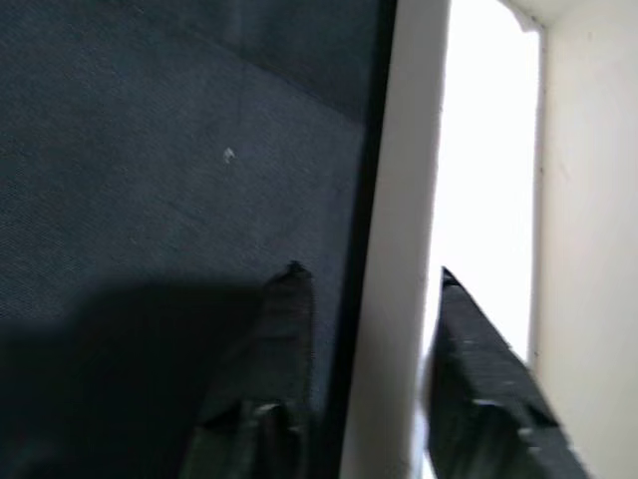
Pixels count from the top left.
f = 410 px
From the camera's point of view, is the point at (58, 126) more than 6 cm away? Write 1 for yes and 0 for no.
1
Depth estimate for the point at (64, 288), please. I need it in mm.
It's roughly 91 mm from the lens.
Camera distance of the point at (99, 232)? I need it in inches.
Its depth is about 3.8 in.
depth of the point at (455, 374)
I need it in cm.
6.2 cm.
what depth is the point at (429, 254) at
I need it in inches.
Looks like 3.8 in.
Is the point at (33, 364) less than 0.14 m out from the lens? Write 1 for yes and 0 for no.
1
